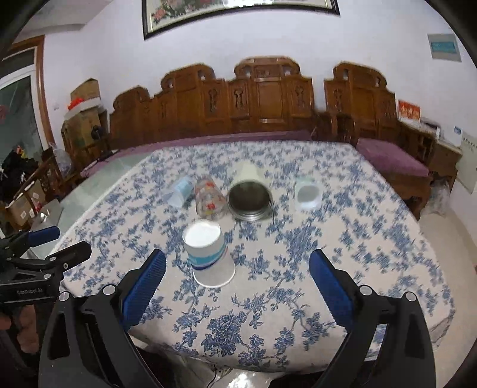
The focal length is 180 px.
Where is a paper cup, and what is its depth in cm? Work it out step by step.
Location: (212, 264)
Edges: (188, 260), (227, 247)
Size in pixels = √((227 − 188)² + (260 − 247)²) = 41 px
Actual size ≈ 5.6 cm
Distance from the camera = focal length × actual size / size in pixels = 180 × 5.6 / 41 = 24.6 cm
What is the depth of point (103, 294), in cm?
6.1
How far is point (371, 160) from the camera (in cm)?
77.7
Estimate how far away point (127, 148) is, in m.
1.670
